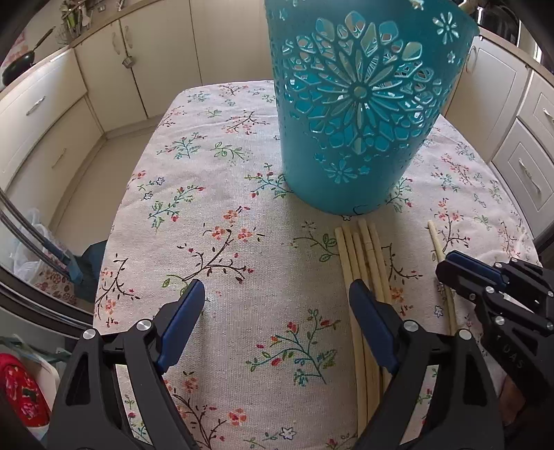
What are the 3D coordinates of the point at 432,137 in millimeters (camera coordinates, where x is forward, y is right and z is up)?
(233, 233, 130)

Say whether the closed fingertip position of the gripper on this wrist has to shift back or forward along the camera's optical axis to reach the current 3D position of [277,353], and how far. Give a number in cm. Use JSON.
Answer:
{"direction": "back", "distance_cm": 2.6}

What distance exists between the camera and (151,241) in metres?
0.144

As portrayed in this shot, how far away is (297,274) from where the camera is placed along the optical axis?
13.3 centimetres

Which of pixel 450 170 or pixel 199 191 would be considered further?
pixel 450 170

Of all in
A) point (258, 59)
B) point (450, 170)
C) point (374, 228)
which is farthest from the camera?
point (258, 59)

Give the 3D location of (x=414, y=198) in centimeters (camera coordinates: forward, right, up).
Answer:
(17.0, 13.1, 2.5)

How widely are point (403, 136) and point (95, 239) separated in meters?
0.961

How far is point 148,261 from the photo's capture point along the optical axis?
5.29 inches

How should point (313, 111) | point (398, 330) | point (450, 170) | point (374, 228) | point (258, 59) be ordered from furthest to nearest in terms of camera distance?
point (258, 59) > point (450, 170) > point (374, 228) > point (313, 111) > point (398, 330)

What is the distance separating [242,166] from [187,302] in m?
0.131

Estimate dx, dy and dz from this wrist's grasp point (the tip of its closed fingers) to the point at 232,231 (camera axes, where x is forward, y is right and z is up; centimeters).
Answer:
(1.9, -3.0, 3.0)

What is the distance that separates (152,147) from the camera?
0.679ft

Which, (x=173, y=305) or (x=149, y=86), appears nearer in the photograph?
(x=173, y=305)

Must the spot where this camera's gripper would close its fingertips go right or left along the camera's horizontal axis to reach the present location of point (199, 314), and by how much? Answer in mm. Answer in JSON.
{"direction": "left", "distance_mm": 42}

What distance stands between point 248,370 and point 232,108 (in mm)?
282

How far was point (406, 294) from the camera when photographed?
0.400 ft

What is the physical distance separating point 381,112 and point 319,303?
0.363 ft

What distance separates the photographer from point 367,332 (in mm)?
85

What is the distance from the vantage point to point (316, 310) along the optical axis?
119mm

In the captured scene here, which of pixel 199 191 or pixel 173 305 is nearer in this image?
pixel 173 305

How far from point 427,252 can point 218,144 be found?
0.220 metres

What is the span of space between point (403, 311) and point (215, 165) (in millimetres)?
193

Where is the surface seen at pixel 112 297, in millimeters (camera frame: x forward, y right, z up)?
(115, -119, -53)

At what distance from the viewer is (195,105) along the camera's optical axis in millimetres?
258

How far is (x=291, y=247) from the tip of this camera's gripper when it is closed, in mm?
26

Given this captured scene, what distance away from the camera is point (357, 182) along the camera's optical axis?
126mm
